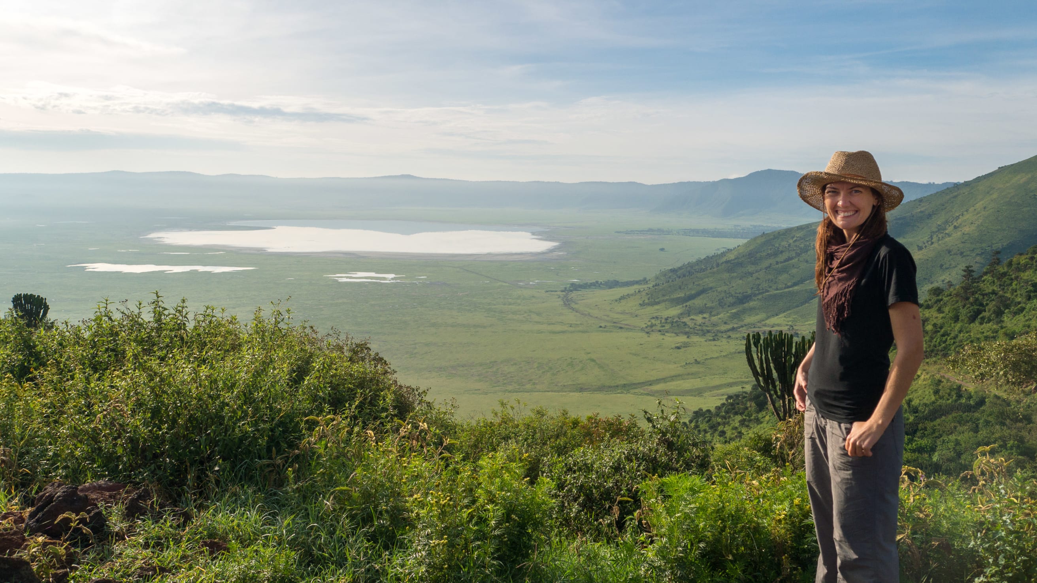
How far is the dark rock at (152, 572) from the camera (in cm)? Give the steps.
Edge pixels: (134, 572), (169, 571)
Physical span: about 16.4 cm
Apparent span = sqrt((169 - 134)^2 + (572 - 571)^2) = 35 px
Focal length: about 610 px
Depth = focal length * physical span / apparent span = 610 * 16.4 / 35 = 285.8 cm
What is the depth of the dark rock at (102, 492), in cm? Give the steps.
Edge pixels: (77, 490), (126, 487)
Physical span: about 26.6 cm
Apparent span = sqrt((126 - 77)^2 + (490 - 487)^2) = 49 px
Depth = focal length * physical span / apparent span = 610 * 26.6 / 49 = 331.1 cm
